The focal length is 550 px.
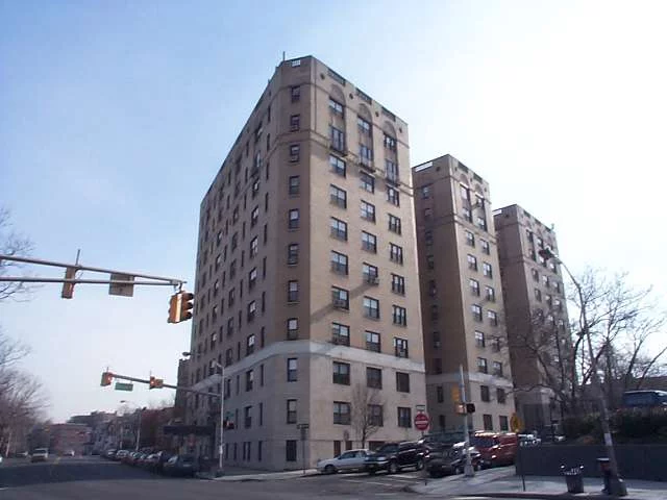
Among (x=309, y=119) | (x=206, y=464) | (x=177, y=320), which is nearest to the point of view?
(x=177, y=320)

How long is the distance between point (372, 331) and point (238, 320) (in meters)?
14.5

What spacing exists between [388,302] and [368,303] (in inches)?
113

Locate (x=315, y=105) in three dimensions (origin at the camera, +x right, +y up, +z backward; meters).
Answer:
(-1.75, 13.81, -53.09)

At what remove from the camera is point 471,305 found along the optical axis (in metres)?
66.6

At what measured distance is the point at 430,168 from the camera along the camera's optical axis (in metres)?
74.4

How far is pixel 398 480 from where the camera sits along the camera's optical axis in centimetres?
2861

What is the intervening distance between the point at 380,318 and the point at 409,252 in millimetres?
9355

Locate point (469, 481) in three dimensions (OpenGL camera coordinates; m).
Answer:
(6.23, -10.63, -25.44)

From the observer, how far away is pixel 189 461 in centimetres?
3884

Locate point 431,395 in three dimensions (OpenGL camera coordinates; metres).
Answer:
(11.48, -16.95, -64.69)

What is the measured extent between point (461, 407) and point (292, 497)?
1042cm

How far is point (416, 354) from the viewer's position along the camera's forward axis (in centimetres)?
5359

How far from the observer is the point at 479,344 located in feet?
216

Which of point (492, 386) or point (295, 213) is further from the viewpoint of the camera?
point (492, 386)

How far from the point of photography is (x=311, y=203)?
4856 cm

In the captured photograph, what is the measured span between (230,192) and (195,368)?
23.7 meters

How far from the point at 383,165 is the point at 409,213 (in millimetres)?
5855

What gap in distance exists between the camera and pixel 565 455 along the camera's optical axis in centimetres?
2530

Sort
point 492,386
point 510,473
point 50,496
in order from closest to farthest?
1. point 50,496
2. point 510,473
3. point 492,386

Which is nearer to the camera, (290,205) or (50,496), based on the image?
(50,496)

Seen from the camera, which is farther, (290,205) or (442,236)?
(442,236)

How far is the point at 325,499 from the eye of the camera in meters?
19.9
